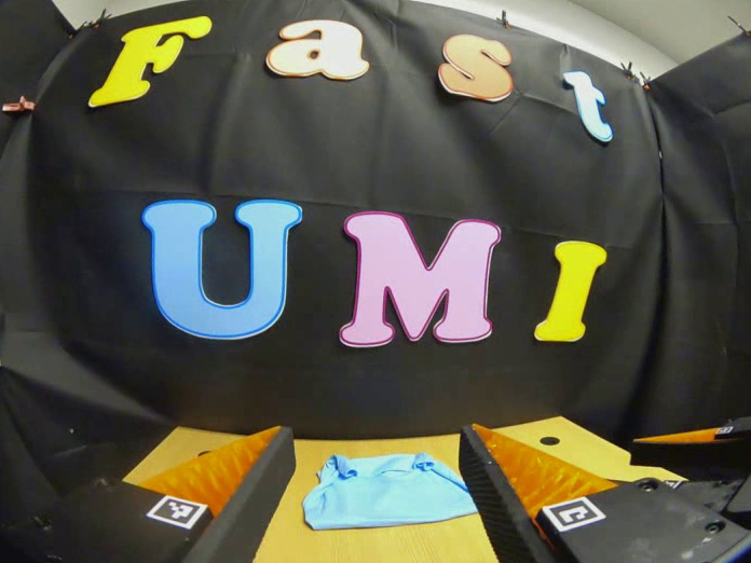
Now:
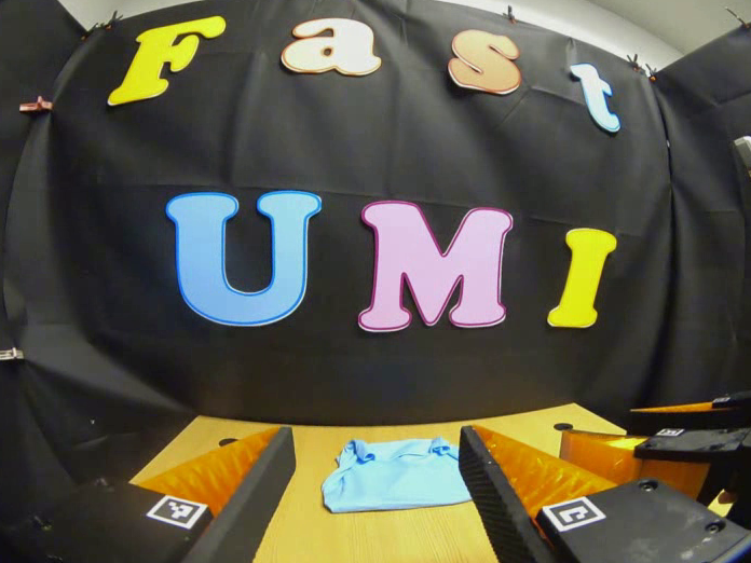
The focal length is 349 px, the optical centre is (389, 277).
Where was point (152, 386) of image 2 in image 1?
[130, 396]
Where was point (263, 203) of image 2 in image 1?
[242, 212]
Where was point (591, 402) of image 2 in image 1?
[578, 416]
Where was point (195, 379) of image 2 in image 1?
[173, 390]
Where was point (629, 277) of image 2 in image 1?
[618, 290]
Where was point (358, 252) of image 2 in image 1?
[340, 265]
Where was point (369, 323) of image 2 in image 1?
[351, 337]
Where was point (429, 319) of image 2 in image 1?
[413, 334]
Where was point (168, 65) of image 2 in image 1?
[151, 66]
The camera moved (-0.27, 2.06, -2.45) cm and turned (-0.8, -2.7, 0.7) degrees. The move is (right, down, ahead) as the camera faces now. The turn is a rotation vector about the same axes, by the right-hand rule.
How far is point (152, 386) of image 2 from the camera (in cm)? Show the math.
Match in image 1: (130, 396)
Lens distortion: too large to triangulate
Depth by eye ~ 67.7 cm
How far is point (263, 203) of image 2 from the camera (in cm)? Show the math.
Match in image 1: (242, 212)
Lens distortion: too large to triangulate
Depth by eye ~ 67.1 cm
